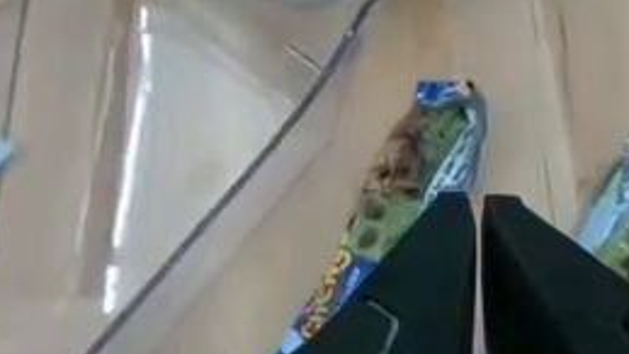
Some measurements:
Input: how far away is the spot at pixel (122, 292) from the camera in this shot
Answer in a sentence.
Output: In camera coordinates, the spot at pixel (122, 292) has a depth of 11.6 inches.
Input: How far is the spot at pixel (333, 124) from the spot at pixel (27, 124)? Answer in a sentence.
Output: The actual distance between the spot at pixel (333, 124) and the spot at pixel (27, 124) is close to 4.7 inches.
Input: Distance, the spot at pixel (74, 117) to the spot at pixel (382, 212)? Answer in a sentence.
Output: A straight line from the spot at pixel (74, 117) to the spot at pixel (382, 212) would be 5.1 inches long.
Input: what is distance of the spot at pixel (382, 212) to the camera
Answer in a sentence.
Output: The spot at pixel (382, 212) has a depth from the camera of 11.1 inches.
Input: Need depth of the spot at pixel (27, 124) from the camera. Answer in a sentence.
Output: The spot at pixel (27, 124) appears at a camera distance of 12.6 inches.
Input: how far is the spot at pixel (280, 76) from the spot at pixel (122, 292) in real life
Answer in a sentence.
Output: Measured in 3D, the distance from the spot at pixel (122, 292) to the spot at pixel (280, 76) is 4.0 inches.
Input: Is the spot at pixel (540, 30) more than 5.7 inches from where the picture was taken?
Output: yes
